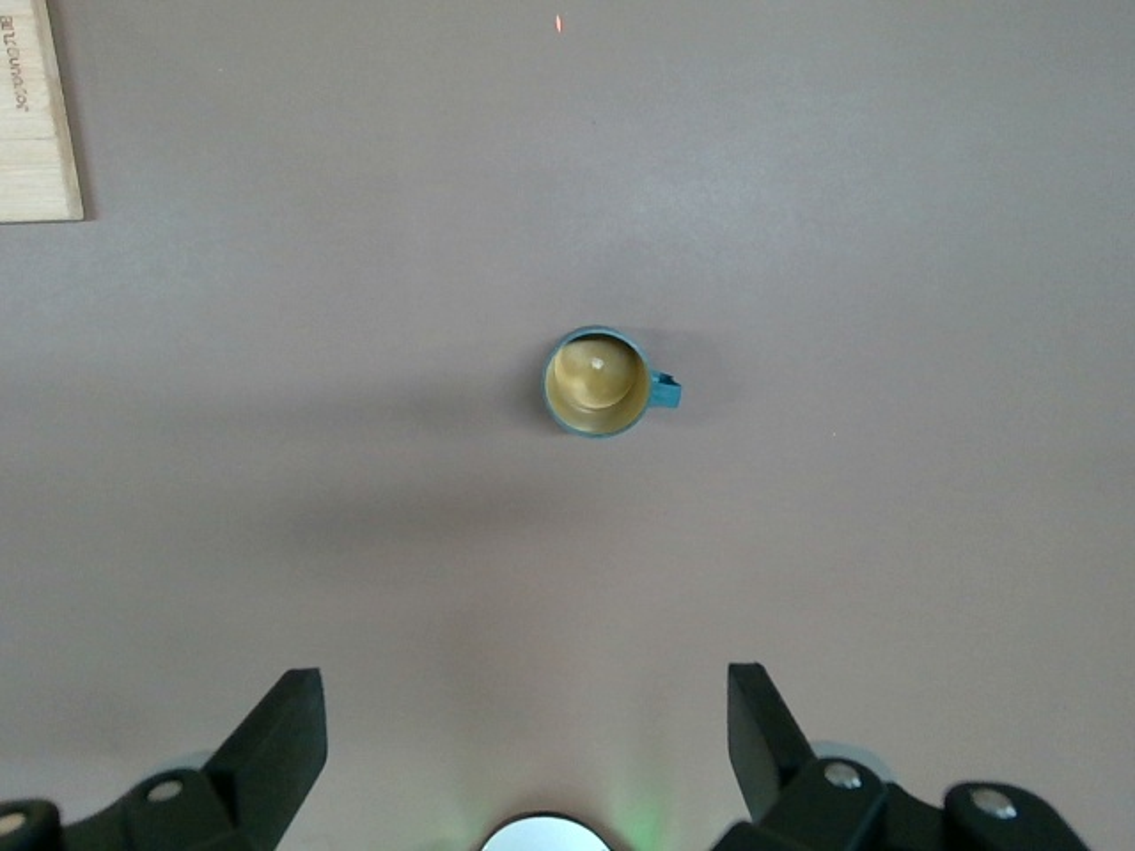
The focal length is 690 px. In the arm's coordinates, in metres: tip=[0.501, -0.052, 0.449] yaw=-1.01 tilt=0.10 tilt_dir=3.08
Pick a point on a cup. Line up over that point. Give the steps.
Cup: at (600, 382)
Spot straight below the gripper: (583, 396)
Offset right in the picture ≈ 0.014 m
Offset up in the picture ≈ 0.013 m
Picture right, in the arm's axes = (cos(yaw), sin(yaw)) = (cos(-1.01), sin(-1.01)) = (0.532, -0.847)
Picture up, in the arm's axes = (-sin(yaw), cos(yaw)) = (0.847, 0.532)
Move = offset right × picture right + offset up × picture up = 0.014 × (0.532, -0.847) + 0.013 × (0.847, 0.532) = (0.018, -0.005) m
Goal = tip + move = (0.501, -0.052) + (0.018, -0.005) = (0.519, -0.057) m
Length of the move = √(0.018² + (-0.005)²) = 0.019 m
Lined up before moving (within 0.02 m)? 0.019 < 0.02, so yes
